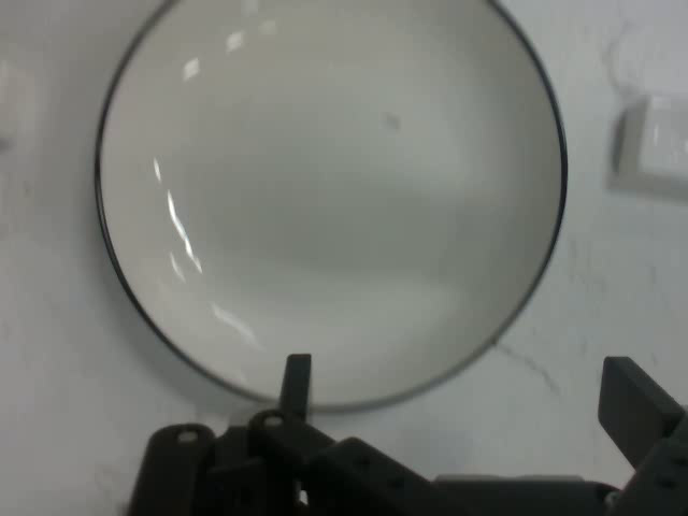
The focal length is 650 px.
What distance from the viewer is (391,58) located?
11.07 inches

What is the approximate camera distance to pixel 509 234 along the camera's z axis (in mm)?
272

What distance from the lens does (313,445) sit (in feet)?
0.391

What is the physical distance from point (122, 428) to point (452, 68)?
213 mm

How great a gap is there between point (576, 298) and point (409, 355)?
0.078m

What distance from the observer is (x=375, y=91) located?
0.932ft

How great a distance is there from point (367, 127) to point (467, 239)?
0.065 metres

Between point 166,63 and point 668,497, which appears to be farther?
point 166,63

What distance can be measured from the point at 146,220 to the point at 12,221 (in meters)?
0.067

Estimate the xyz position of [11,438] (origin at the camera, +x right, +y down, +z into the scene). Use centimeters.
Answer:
(-14.8, 8.0, 29.1)

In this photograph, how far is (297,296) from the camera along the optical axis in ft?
0.926

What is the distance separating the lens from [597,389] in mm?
283

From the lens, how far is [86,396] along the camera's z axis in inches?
11.43

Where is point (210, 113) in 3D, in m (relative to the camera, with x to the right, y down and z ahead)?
(-0.058, -0.062, 0.281)

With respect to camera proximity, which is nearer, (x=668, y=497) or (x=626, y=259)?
(x=668, y=497)

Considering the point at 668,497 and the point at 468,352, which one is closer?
the point at 668,497

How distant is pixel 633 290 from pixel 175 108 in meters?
0.212

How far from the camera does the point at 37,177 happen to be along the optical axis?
29.3 cm

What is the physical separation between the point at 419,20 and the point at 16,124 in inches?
7.21

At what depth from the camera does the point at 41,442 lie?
11.43 inches

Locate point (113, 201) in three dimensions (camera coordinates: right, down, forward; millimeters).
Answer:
(-95, -23, 270)
